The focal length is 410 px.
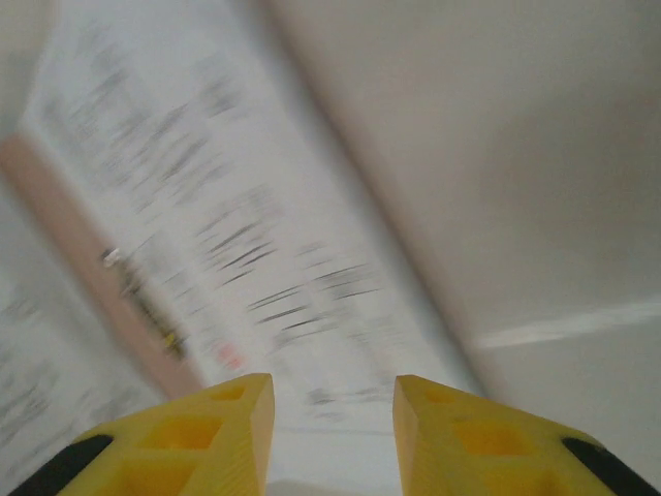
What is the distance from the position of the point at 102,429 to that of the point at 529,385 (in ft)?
0.402

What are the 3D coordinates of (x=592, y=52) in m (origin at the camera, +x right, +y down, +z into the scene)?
(0.056, -0.042, 0.086)

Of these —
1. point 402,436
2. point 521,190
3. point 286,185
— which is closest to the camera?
point 402,436

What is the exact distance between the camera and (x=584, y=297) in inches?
4.28

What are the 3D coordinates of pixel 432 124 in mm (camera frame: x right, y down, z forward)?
(29, -35, 113)

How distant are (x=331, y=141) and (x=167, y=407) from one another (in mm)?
96

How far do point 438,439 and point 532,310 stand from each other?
7.2 cm

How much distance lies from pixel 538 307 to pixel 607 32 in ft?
0.233

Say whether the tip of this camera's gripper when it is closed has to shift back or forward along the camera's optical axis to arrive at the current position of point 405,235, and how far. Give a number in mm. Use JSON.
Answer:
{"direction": "forward", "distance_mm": 41}

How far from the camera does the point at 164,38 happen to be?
0.164 m

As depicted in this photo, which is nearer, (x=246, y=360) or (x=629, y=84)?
(x=629, y=84)

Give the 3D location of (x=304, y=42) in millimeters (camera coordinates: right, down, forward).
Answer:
(-8, -64, 127)

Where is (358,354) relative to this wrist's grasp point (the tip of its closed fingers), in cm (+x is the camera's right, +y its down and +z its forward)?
(1.2, 1.3, 8.4)

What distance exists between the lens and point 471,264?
0.125m

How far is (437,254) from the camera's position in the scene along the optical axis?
131mm

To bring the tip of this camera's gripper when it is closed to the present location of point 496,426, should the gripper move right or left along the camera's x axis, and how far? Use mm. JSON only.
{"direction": "right", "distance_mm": 28}

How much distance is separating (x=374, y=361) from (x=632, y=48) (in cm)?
13.4

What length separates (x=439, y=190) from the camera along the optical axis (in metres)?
0.121

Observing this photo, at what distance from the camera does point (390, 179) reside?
129 mm

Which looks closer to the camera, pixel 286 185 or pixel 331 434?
pixel 286 185

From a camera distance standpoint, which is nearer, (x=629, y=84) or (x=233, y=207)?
(x=629, y=84)

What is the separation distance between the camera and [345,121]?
0.130 m

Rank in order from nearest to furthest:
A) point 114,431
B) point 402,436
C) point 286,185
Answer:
point 114,431, point 402,436, point 286,185

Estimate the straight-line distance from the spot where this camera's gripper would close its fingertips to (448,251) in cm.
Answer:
5.9

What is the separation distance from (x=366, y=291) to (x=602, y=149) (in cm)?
9.1

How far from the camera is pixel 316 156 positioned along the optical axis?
143 mm

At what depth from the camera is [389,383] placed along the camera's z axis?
0.173 meters
